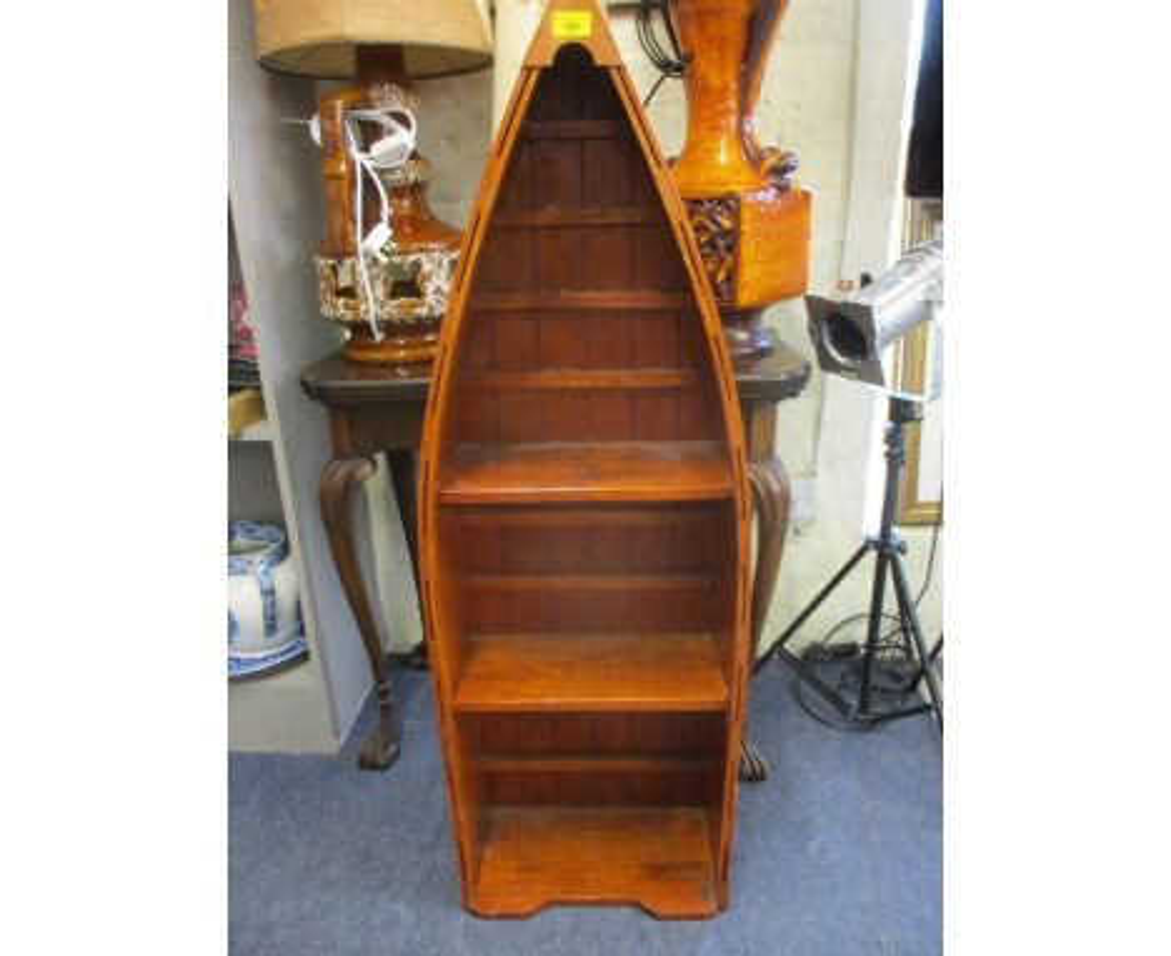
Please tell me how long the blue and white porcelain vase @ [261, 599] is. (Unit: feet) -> 0.9 ft.
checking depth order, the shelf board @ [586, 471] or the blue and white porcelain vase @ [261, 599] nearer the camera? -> The shelf board.
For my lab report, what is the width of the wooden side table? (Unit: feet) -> 2.5 ft.
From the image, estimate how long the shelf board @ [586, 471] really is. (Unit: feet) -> 1.3 ft.
